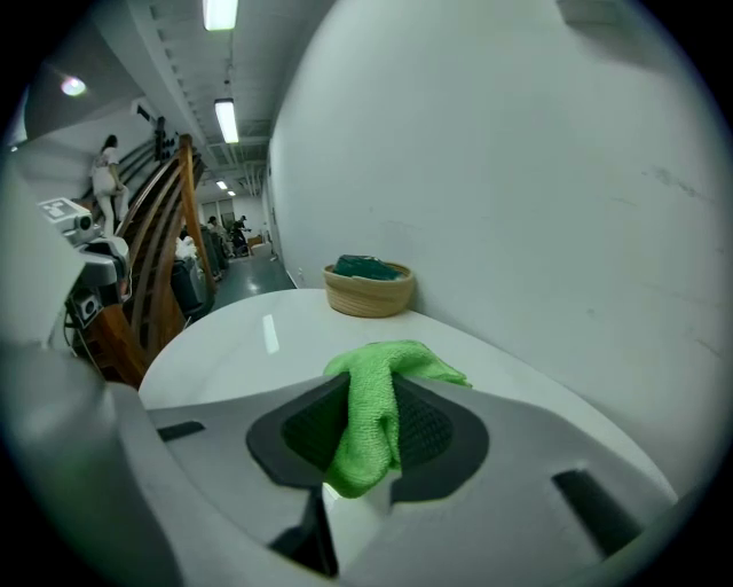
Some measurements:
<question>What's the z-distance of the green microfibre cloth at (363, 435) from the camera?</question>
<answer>7.5 centimeters.</answer>
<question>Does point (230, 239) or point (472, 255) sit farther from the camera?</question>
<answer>Point (230, 239).</answer>
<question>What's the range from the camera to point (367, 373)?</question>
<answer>9.6 centimeters.</answer>
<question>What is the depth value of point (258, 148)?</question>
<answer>257.3 centimeters.</answer>
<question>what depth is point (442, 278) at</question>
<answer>34.2 centimeters.</answer>
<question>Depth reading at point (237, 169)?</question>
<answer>300.0 centimeters.</answer>
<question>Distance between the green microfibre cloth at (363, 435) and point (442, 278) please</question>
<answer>32.6 centimeters.</answer>
